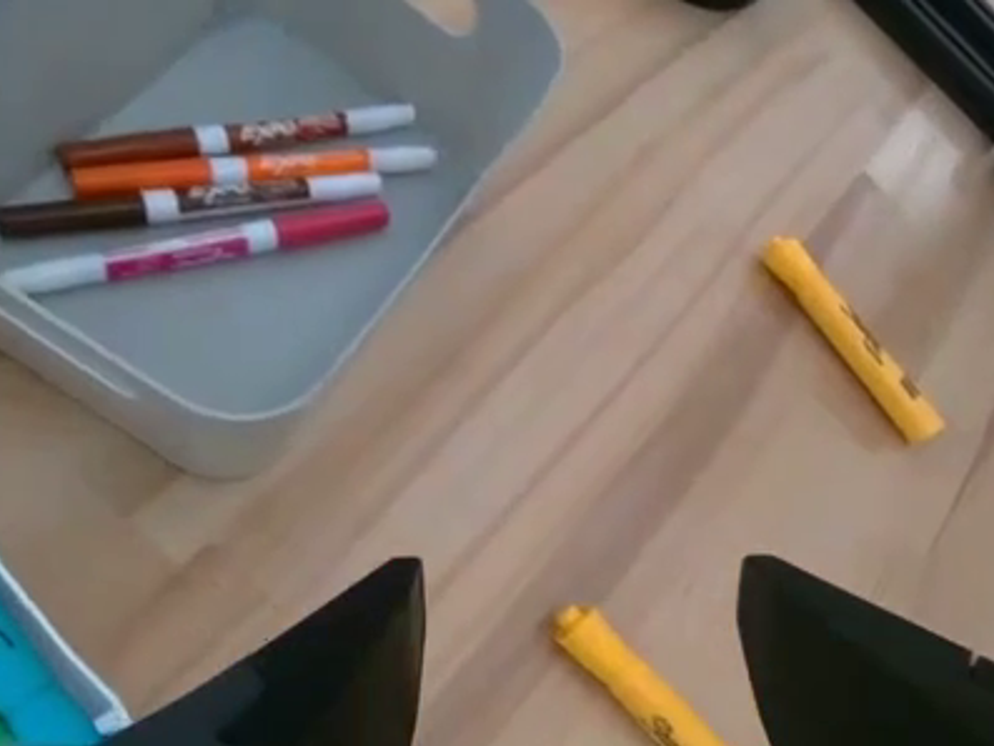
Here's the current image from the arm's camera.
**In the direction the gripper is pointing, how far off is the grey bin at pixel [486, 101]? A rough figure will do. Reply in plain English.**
It's 25 cm.

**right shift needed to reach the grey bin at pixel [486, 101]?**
No.

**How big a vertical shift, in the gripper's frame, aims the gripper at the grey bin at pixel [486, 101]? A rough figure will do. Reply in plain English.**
Should be 8 cm up.

